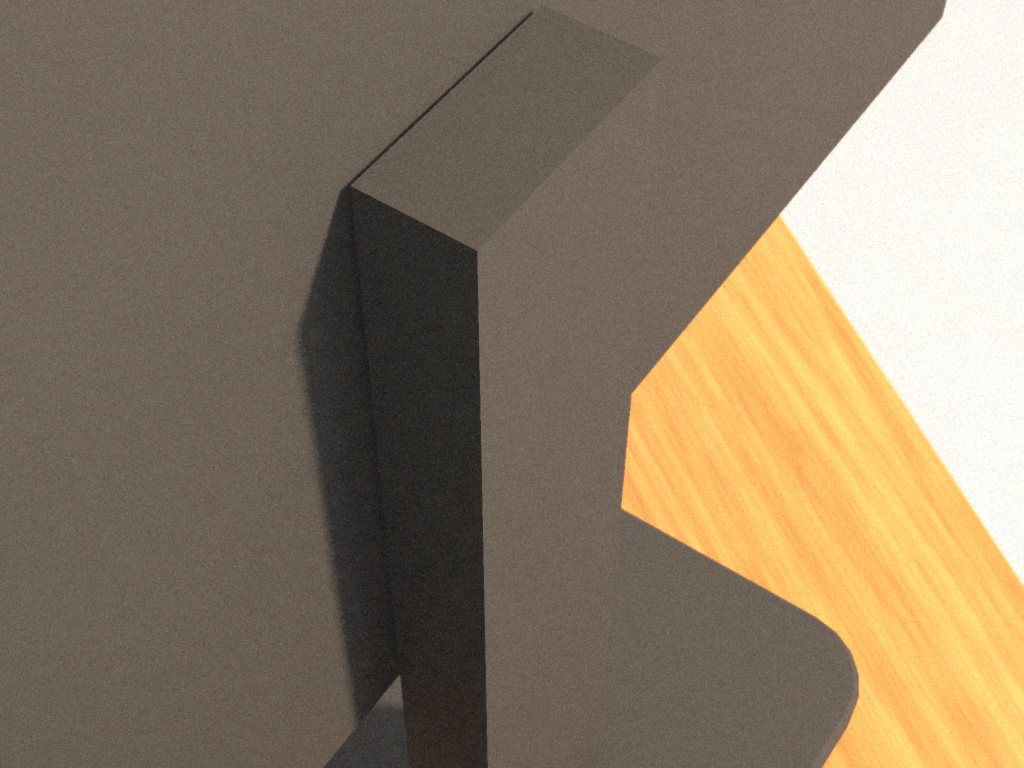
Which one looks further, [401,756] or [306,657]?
[401,756]

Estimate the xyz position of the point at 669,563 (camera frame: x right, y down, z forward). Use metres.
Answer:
(0.051, 0.058, 0.546)

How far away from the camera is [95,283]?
0.750ft

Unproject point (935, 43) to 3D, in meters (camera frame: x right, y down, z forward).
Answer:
(0.499, -0.401, 1.998)

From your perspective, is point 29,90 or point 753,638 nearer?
point 29,90

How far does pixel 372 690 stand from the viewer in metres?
0.391

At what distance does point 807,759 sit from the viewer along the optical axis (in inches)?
19.81

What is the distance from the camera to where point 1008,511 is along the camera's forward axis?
1.582m

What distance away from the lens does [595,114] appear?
0.282 metres

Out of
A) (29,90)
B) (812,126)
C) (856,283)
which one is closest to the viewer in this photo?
(29,90)

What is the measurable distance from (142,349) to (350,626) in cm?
13.0

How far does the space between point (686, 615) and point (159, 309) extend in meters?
0.319

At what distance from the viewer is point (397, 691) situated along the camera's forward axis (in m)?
0.517

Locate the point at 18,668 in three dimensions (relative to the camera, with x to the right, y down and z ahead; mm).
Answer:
(-75, 43, 257)

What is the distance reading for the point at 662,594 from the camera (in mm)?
539

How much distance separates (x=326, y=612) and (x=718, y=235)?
0.548ft

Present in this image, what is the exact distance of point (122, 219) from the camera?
0.227m

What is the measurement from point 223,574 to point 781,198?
9.67 inches

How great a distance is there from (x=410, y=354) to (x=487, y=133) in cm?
4.2

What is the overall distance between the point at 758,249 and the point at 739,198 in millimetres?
193

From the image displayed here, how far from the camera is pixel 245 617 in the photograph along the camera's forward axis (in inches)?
12.44

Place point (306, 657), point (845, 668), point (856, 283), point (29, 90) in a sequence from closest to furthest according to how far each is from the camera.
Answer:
point (29, 90) → point (306, 657) → point (845, 668) → point (856, 283)
